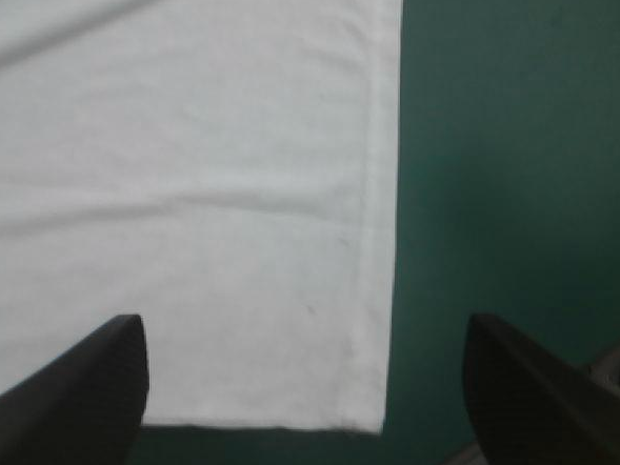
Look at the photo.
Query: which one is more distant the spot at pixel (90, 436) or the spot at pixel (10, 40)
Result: the spot at pixel (10, 40)
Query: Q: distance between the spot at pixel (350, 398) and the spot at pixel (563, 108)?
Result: 24.7 centimetres
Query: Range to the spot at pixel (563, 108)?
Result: 36.7 centimetres
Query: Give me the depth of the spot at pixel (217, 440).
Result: 29.0 centimetres
